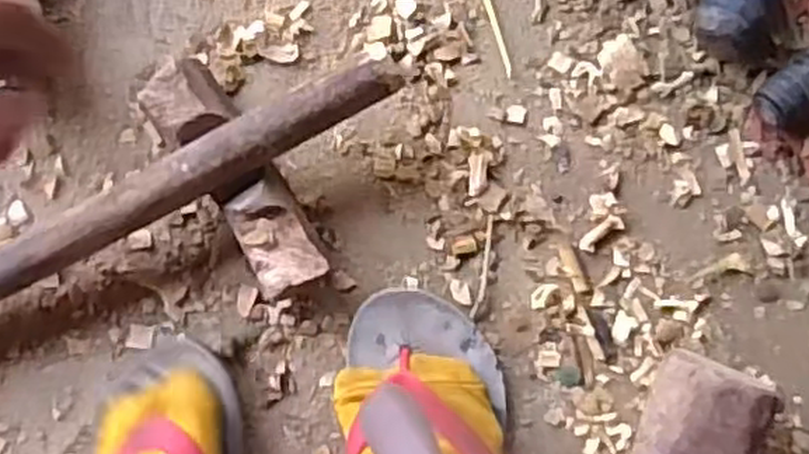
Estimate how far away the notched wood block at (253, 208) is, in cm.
56.5
